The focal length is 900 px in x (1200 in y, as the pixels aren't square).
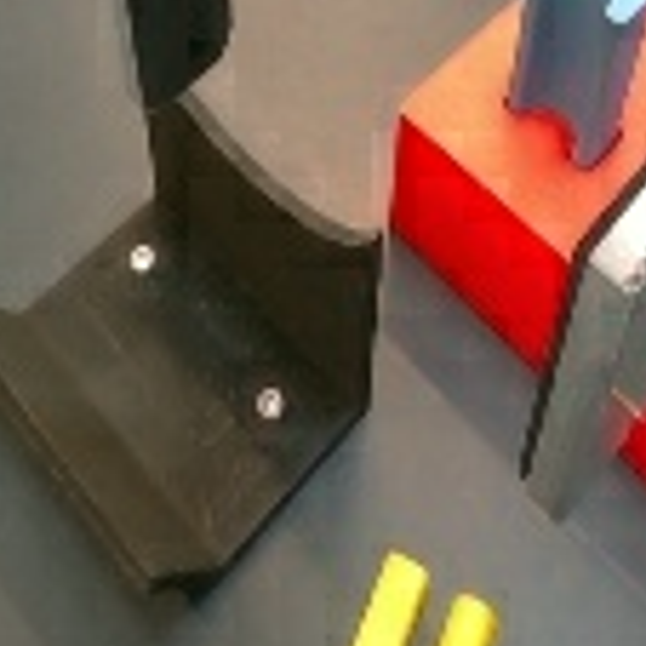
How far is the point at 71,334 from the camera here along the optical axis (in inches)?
13.75

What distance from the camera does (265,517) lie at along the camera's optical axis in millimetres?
316

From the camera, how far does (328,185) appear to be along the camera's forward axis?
0.400 metres

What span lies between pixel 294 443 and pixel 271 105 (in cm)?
14.6

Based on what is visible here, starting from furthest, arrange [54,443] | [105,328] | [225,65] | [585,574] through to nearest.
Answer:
[225,65]
[105,328]
[585,574]
[54,443]

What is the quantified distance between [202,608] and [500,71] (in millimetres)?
195

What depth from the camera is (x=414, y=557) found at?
1.031ft

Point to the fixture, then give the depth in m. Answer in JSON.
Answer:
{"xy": [168, 363], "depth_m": 0.344}

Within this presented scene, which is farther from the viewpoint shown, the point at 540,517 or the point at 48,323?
the point at 48,323

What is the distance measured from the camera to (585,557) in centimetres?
31.6

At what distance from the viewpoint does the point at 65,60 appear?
43.7cm

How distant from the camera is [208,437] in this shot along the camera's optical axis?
0.329 m

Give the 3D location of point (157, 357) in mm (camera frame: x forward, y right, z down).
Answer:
(345, -64, 10)

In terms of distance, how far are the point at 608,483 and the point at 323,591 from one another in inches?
4.38

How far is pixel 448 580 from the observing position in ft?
1.019

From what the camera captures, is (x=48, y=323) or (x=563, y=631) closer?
(x=563, y=631)

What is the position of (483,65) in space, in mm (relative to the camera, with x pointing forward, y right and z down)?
(363, 64, -77)

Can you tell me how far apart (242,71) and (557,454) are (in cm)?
32.8
